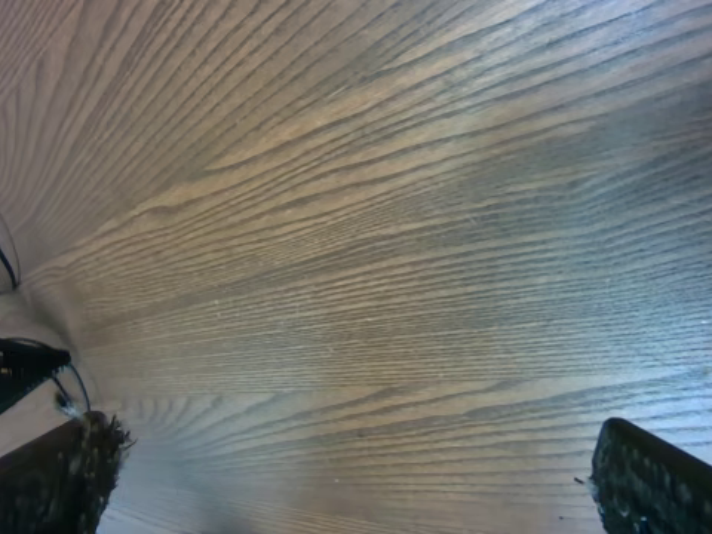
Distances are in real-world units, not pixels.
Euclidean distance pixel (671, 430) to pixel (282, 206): 221 millimetres
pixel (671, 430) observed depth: 210 millimetres
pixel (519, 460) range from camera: 263 millimetres
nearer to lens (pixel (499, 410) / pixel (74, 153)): Pixel (499, 410)
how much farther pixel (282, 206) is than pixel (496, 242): 59 millimetres
